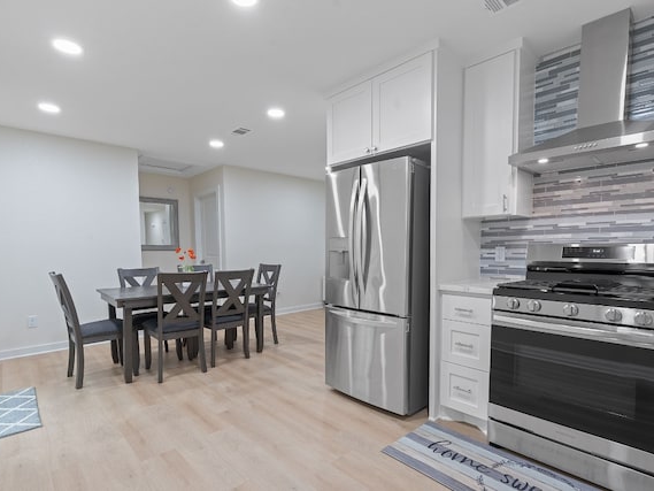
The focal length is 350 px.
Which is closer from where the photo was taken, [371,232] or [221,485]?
[221,485]

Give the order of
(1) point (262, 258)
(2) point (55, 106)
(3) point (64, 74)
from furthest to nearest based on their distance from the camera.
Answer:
1. (1) point (262, 258)
2. (2) point (55, 106)
3. (3) point (64, 74)

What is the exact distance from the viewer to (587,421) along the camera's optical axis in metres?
1.71

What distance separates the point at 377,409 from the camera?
257 centimetres

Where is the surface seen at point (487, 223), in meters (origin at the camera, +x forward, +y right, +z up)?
(2.77, 1.29, 0.17)

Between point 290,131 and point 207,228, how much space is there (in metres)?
3.07

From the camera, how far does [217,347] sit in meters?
4.18

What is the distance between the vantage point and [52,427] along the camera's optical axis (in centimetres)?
236

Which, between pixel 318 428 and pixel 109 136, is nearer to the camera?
pixel 318 428

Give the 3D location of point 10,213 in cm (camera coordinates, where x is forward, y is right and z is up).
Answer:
(384, -344, 35)

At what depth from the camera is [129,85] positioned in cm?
287

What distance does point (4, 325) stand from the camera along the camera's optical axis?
381cm

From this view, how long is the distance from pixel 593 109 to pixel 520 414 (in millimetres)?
1853

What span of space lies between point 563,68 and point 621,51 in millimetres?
391

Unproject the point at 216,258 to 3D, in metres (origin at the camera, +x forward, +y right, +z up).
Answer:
(6.03, -1.90, -0.22)

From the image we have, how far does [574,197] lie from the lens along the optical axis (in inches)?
91.4

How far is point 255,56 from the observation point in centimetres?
245

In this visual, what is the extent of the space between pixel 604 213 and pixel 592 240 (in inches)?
7.3

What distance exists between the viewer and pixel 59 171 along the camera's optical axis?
13.5 ft

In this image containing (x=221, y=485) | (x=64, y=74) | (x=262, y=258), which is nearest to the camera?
(x=221, y=485)

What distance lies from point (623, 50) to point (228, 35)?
2354 millimetres

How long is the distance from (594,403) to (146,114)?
4.16 metres

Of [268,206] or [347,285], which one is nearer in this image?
[347,285]
